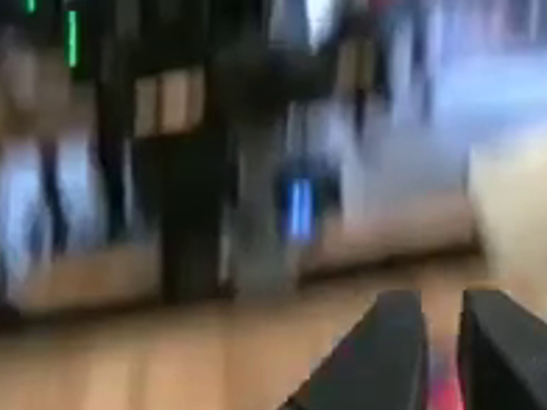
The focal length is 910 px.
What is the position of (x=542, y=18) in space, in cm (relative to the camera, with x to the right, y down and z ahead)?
(121.2, -83.9, 395.2)

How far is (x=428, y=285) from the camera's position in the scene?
0.77m

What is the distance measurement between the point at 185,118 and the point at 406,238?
32.2 cm

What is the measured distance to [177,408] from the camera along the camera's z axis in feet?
2.07

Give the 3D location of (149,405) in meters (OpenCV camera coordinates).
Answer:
(-0.083, 0.138, 0.641)

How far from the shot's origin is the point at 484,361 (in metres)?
0.09

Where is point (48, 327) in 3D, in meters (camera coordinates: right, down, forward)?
(-0.178, 0.099, 0.760)

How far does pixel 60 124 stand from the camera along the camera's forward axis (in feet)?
5.79

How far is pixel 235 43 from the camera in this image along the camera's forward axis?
0.55 meters

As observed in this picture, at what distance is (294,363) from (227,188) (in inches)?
6.21

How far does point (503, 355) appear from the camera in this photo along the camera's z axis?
0.08m

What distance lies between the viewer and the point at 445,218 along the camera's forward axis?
2.858ft

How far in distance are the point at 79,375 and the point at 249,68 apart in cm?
29.4

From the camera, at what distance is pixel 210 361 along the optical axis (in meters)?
0.69

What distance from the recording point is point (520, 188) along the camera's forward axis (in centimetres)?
60.8
